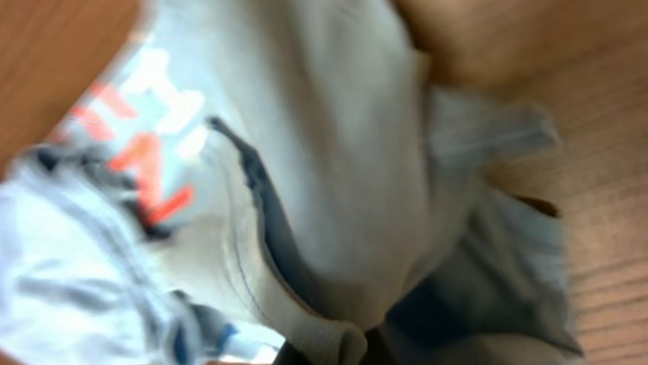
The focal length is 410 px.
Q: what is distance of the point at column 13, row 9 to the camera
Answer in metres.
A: 0.214 metres.
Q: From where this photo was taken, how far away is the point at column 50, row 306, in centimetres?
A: 28.9 centimetres.
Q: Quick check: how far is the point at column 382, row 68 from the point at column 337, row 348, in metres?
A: 0.111 metres.
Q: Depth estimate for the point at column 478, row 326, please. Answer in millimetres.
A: 190 millimetres.
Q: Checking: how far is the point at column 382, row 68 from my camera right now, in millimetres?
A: 154 millimetres.
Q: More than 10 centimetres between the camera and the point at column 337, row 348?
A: No.
